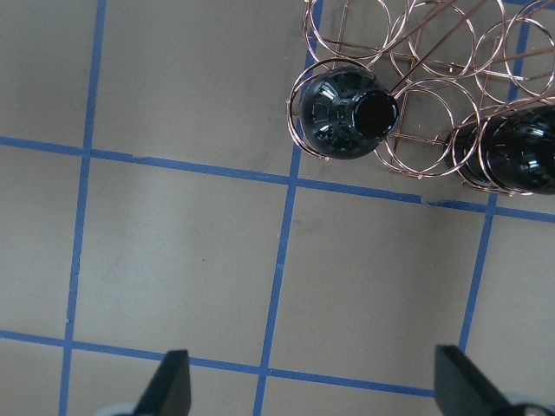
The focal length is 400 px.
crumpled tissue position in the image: Can't see any crumpled tissue.
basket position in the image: (417, 43)
